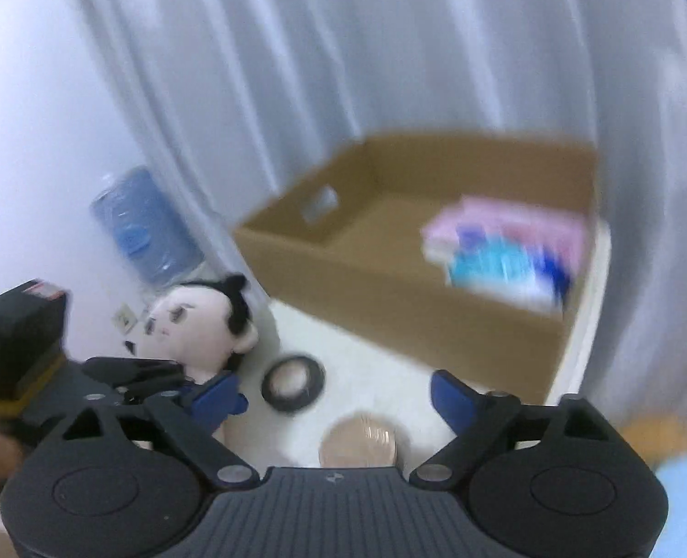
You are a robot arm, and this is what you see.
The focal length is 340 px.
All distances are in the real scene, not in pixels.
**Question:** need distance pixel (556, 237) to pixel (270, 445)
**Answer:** I get 0.374 m.

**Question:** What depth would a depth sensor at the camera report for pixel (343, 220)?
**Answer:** Somewhere near 0.496 m.

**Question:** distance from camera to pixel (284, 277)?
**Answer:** It's 0.359 m away.

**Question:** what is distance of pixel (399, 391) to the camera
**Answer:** Depth: 0.280 m.

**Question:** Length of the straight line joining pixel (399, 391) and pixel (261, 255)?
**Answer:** Somewhere around 0.205 m.

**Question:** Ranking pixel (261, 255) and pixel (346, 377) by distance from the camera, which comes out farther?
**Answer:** I'd go with pixel (261, 255).

